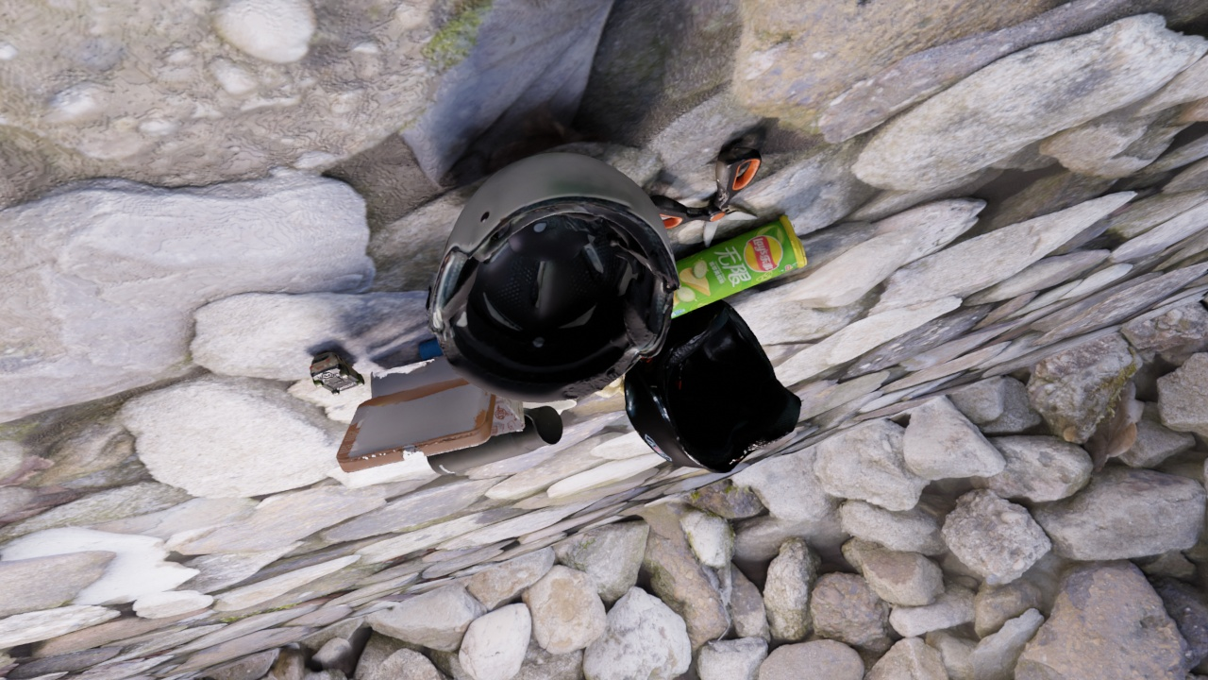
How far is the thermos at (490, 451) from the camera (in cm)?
132.7
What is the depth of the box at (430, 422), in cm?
107.4
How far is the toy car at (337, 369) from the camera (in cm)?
106.8
